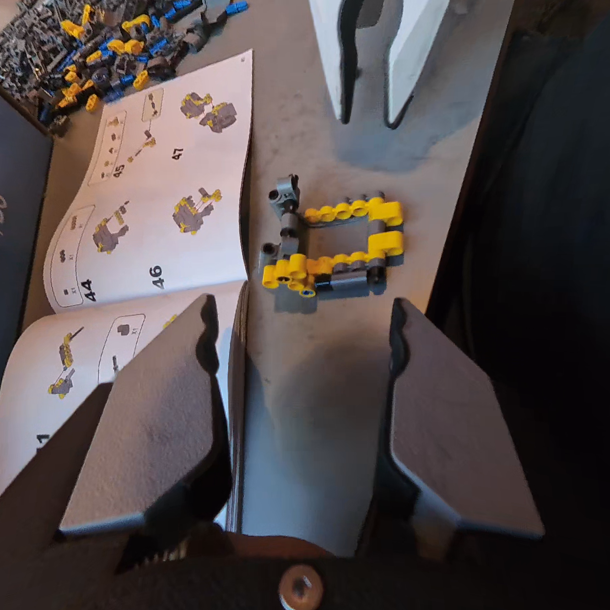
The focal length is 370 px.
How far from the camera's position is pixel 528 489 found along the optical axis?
0.06 m

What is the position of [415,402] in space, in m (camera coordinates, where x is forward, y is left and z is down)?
(0.084, -0.025, 0.023)

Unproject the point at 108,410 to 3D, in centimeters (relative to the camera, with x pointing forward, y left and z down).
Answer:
(8.1, 4.4, 2.4)

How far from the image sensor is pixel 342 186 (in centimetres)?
19.8

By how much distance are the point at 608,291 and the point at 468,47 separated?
0.530ft

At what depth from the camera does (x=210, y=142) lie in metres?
0.24

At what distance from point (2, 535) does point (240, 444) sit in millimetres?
103

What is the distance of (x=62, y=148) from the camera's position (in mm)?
297

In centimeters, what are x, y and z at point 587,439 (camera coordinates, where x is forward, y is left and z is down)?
(12.8, -10.1, 4.9)

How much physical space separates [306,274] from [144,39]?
280mm

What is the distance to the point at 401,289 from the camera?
0.543 feet

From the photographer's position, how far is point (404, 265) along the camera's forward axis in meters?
0.17

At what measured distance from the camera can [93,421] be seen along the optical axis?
7.8 centimetres

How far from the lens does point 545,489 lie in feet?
0.21

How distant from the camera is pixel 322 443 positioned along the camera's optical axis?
148mm
